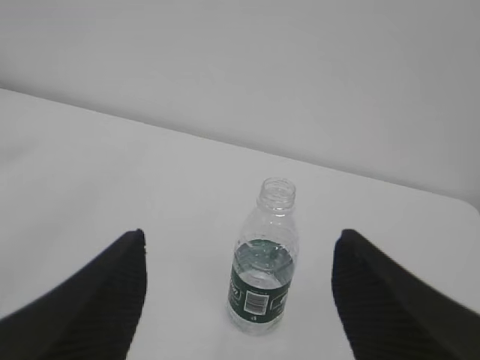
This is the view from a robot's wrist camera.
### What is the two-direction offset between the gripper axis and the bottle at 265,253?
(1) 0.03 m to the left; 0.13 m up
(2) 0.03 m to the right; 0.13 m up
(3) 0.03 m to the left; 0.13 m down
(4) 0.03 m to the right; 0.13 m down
(4) 0.03 m to the right; 0.13 m down

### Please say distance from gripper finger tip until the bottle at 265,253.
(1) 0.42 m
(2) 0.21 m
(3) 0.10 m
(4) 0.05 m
(2) 0.21 m

